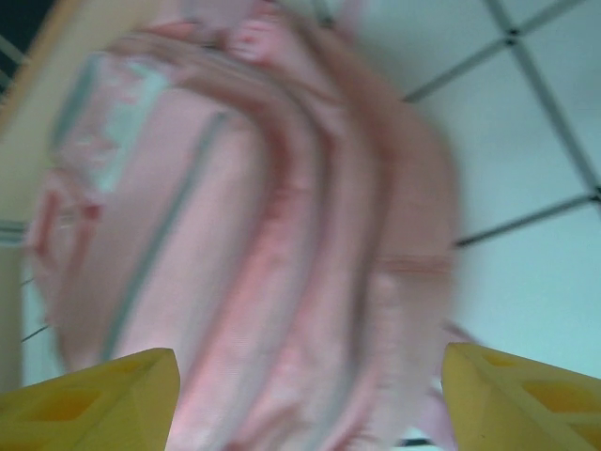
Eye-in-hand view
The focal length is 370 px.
Projected onto the approach axis, the distance from the fingertips to the bag at (247, 206) comes to 11 centimetres.
The off-center distance of the bag at (247, 206) from the gripper centerline is 3 centimetres to the left.
